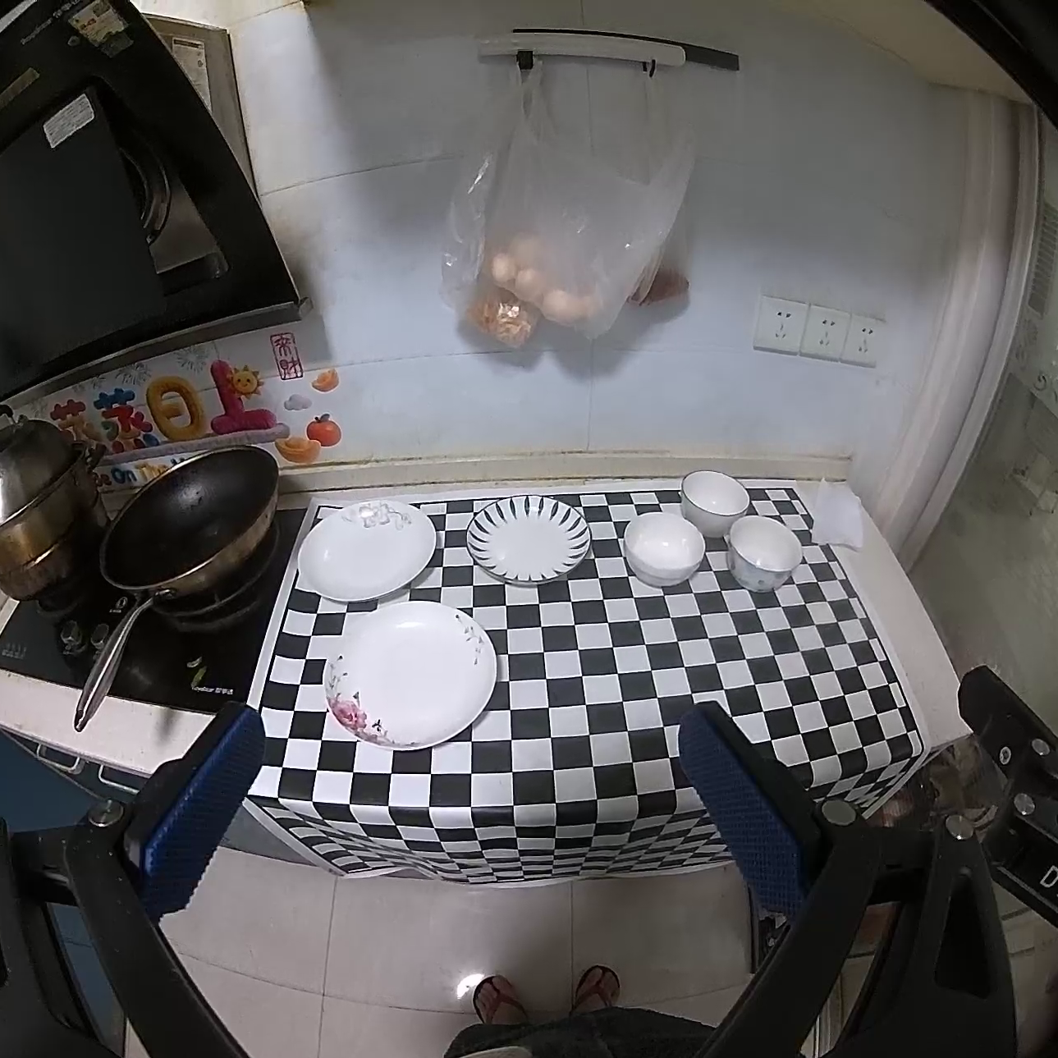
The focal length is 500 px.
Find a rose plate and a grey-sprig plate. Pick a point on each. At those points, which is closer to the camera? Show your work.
Rose plate: at (410, 673), depth ~ 56.2 cm
Grey-sprig plate: at (367, 547), depth ~ 72.4 cm
Compare the depths: 56.2 < 72.4
Closer to the camera: rose plate
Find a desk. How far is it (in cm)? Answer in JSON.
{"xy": [877, 657], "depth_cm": 48.7}
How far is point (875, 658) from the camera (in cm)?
48.8
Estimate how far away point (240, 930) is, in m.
0.878
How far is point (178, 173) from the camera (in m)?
0.351
